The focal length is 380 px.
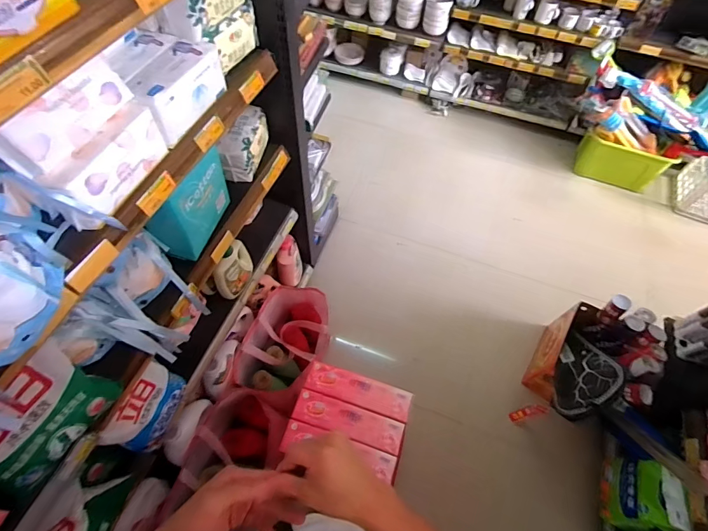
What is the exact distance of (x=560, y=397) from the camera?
1.22m

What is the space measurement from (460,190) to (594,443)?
5.194 ft

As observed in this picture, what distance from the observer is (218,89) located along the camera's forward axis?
79.6 cm

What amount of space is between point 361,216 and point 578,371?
1.66 metres

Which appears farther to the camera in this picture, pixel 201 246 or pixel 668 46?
pixel 668 46

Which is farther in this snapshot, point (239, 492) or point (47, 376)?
point (47, 376)

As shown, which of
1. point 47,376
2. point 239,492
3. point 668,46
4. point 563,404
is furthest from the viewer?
point 668,46

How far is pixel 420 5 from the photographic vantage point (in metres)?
2.05

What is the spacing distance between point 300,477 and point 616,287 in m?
2.36

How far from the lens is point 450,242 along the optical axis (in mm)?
2539

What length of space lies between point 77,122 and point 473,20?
2.18m

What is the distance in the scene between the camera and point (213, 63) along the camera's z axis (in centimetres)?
75.8

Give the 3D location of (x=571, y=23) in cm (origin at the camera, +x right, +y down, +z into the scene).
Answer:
(109.8, -122.6, 192.9)

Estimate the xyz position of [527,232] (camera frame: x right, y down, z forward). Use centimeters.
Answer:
(108.8, -21.0, 239.7)

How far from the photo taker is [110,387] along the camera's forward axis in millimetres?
749

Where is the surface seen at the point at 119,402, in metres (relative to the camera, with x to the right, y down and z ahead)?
(-0.481, 0.281, 0.781)

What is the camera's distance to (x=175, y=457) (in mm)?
1082

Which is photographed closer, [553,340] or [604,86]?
[553,340]

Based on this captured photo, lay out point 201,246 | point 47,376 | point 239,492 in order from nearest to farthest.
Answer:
1. point 239,492
2. point 47,376
3. point 201,246

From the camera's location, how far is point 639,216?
2.11 m

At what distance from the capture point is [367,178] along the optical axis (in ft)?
8.23

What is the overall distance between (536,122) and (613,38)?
0.49m

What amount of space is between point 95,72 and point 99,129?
82 millimetres
